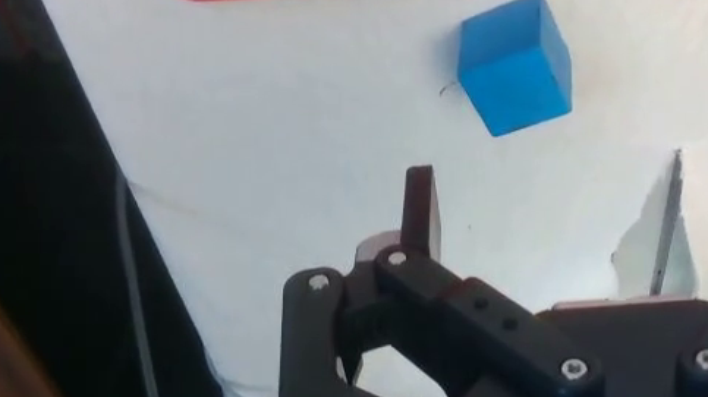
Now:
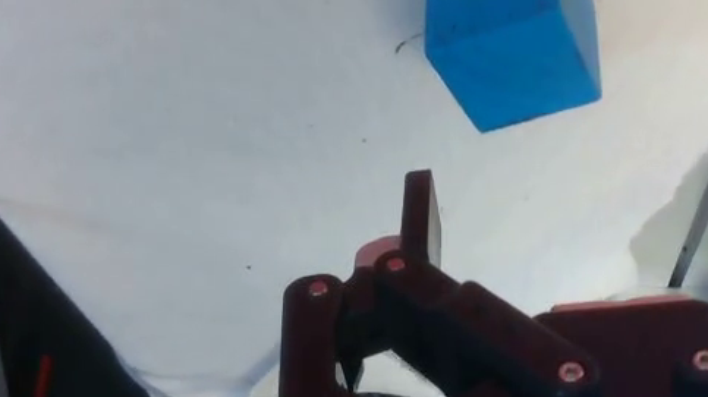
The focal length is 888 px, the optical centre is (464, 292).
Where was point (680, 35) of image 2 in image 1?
[631, 83]
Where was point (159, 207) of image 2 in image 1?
[265, 220]
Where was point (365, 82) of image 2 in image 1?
[418, 117]
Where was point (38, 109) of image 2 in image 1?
[194, 136]
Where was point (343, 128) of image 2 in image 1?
[401, 154]
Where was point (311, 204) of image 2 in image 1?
[375, 219]
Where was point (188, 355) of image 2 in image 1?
[268, 365]
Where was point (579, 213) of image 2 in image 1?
[573, 229]
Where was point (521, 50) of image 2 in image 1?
[517, 73]
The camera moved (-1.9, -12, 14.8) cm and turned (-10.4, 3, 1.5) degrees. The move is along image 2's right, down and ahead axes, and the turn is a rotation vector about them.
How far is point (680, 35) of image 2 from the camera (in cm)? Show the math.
Match in image 1: (631, 83)
Lens distortion: small
With the camera's turn undone = (631, 83) rotated by (10.4, -3, -1.5) degrees = (584, -98)
Shift in y = -98 − 35 = -133 px
Pixels from centre = -98 − 292 = -390 px
Depth = (focal length × move down − pixels from centre × move ahead) / shift = (888 × (-12) − (-390) × 14.8) / (-133) = (-10656 − (-5772)) / (-133) = -4884 / (-133) = 36.7 cm
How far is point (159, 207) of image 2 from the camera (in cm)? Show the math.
Match in image 1: (265, 220)
Lens distortion: small
With the camera's turn undone = (265, 220) rotated by (10.4, -3, -1.5) degrees = (204, 58)
Shift in y = 58 − 207 = -149 px
Pixels from centre = 58 − 292 = -234 px
Depth = (focal length × move down − pixels from centre × move ahead) / shift = (888 × (-12) − (-234) × 14.8) / (-149) = (-10656 − (-3463.2)) / (-149) = -7192.8 / (-149) = 48.3 cm
